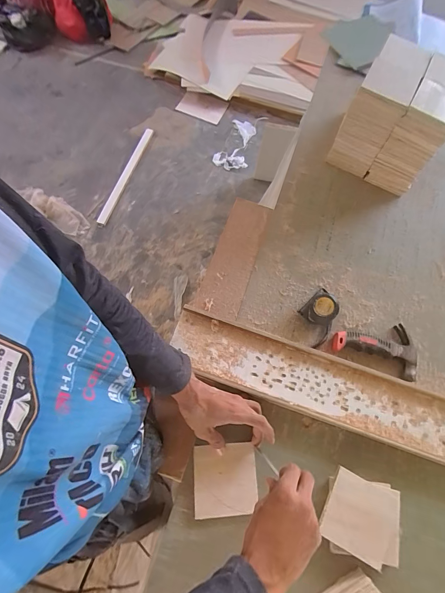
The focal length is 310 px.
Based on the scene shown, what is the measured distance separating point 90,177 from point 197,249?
0.680 meters

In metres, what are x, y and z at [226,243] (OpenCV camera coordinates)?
(0.009, -0.115, 0.660)

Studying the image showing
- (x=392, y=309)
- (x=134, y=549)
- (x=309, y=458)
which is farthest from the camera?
(x=134, y=549)

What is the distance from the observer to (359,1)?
1801 mm

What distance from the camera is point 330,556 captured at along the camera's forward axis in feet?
1.578

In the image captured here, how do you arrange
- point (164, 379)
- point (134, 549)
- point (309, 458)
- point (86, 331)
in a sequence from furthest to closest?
point (134, 549) > point (309, 458) > point (164, 379) > point (86, 331)

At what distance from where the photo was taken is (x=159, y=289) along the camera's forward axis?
1.429 m

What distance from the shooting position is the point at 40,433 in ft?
0.993

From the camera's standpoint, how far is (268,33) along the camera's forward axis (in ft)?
5.527

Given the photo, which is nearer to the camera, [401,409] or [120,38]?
[401,409]

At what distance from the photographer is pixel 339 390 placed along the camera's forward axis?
0.554 meters

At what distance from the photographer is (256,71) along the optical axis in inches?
68.02

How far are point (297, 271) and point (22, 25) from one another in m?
2.398

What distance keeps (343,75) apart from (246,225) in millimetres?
609

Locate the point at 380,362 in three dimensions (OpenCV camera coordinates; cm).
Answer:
(29.9, 12.4, 58.1)

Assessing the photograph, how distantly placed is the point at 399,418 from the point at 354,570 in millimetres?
238

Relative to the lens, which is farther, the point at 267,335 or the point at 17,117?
the point at 17,117

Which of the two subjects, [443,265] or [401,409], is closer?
[401,409]

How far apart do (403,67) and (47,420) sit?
2.532ft

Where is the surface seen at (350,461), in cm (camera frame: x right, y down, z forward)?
(21.9, 28.3, 53.2)

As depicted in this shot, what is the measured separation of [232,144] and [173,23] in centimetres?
97.6

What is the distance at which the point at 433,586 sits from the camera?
0.472 metres

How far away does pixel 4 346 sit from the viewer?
26.9cm
